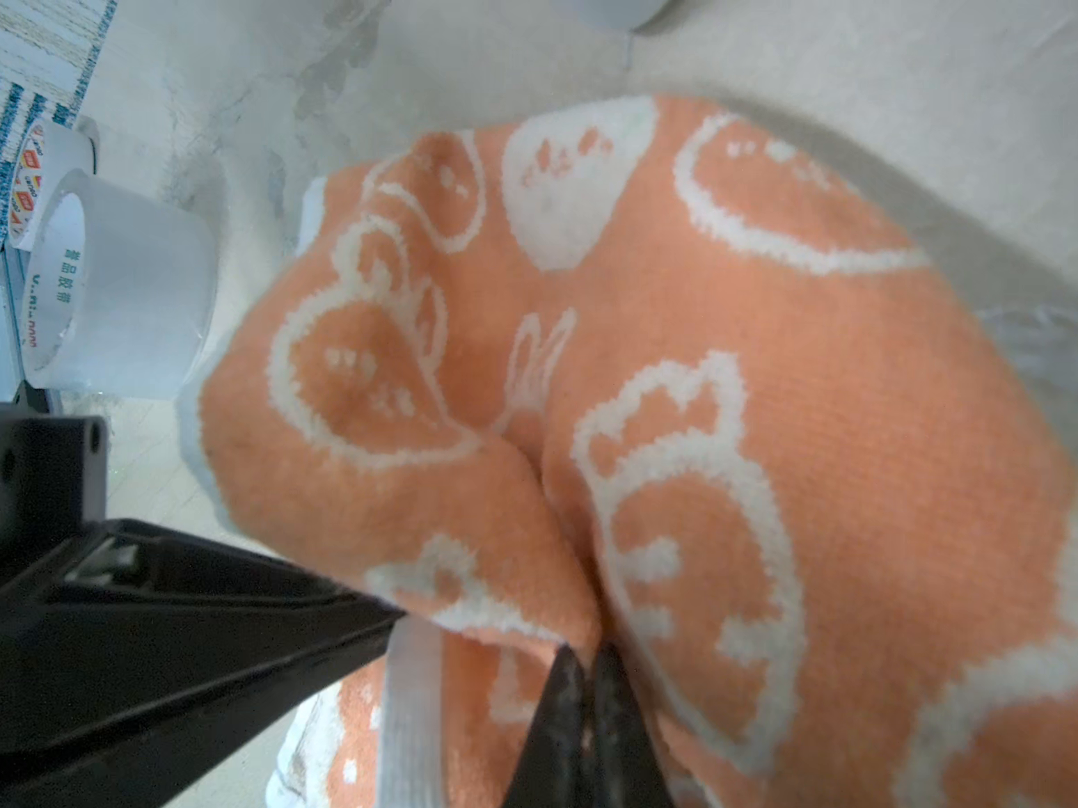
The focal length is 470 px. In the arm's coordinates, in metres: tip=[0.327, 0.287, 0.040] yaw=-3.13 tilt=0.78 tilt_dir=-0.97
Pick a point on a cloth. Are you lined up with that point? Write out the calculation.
Cloth: at (611, 390)
Going straight down, the gripper lands at: (628, 646)
Error right in the image ~ 0.011 m (as if seen from straight overhead; perspective puts the point's pixel left of the landing spot)
Error up in the image ~ 0.053 m
Image right, in the arm's axes = (cos(yaw), sin(yaw)) = (cos(-3.13), sin(-3.13)) = (-1.000, -0.012)
Image up, in the arm's axes = (-sin(yaw), cos(yaw)) = (0.012, -1.000)
Move = error right * image right + error up * image up = 0.011 * (-1.000, -0.012) + 0.053 * (0.012, -1.000) = (-0.010, -0.053) m
New position = tip + move = (0.327, 0.287) + (-0.010, -0.053) = (0.317, 0.234) m
Distance to move = sqrt((-0.010)**2 + (-0.053)**2) = 0.054 m
Lined up (within 0.02 m)? 0.054 >= 0.02, so no
